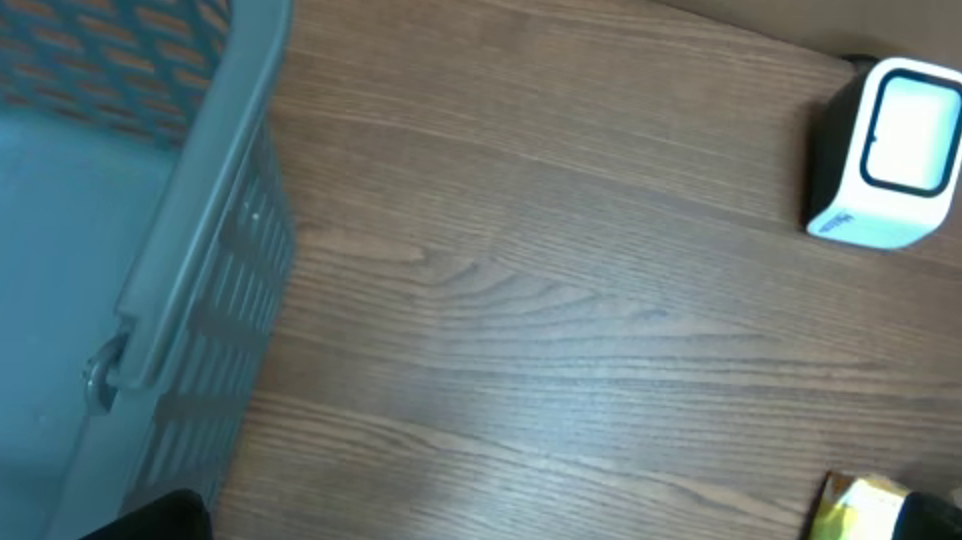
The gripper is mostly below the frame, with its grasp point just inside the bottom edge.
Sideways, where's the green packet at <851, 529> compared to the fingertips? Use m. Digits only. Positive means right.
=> 0.215
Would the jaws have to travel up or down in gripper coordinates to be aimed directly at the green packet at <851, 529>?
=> down
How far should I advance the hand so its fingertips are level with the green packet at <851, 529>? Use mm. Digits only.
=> 263
